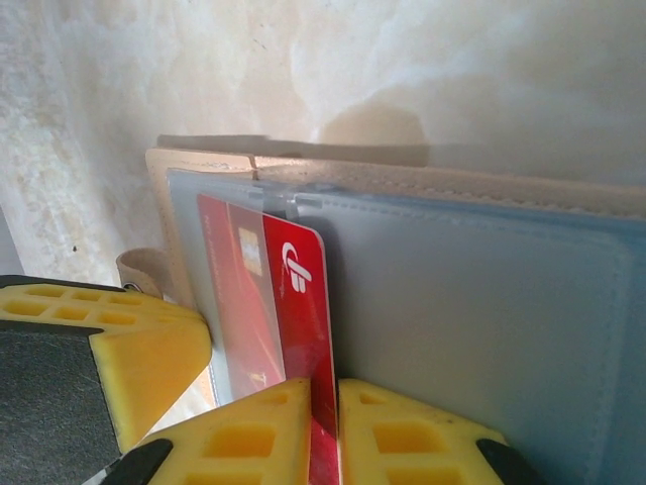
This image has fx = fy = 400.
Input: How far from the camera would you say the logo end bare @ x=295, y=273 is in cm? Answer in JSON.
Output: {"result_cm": 8.6}
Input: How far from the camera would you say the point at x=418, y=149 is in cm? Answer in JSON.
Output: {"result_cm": 6.8}
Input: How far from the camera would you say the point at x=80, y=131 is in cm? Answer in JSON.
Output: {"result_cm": 18.6}
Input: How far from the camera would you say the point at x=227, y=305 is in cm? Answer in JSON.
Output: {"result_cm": 11.9}
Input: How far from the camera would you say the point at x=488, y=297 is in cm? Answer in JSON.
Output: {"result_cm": 6.1}
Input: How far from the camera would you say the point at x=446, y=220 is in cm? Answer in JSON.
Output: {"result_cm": 6.3}
